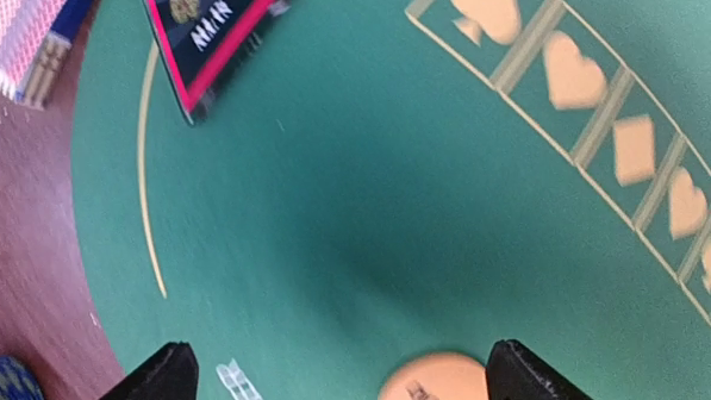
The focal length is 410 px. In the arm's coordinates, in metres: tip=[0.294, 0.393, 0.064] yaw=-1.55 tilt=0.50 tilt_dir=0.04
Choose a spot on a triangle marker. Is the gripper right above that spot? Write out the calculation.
Triangle marker: pixel (212, 19)
Where the gripper would land: (343, 314)
Error right in the picture ≈ -0.045 m
Error up in the picture ≈ 0.107 m
Picture right, in the arm's axes = (cos(yaw), sin(yaw)) = (cos(-1.55), sin(-1.55)) = (0.021, -1.000)
Picture up, in the arm's axes = (-sin(yaw), cos(yaw)) = (1.000, 0.021)
Move = error right × picture right + error up × picture up = -0.045 × (0.021, -1.000) + 0.107 × (1.000, 0.021) = (0.106, 0.047) m
Goal = tip + move = (0.294, 0.393) + (0.106, 0.047) = (0.400, 0.440) m
Length of the move = √(0.106² + 0.047²) = 0.116 m
Lined up (within 0.02 m)? 0.116 ≥ 0.02, so no
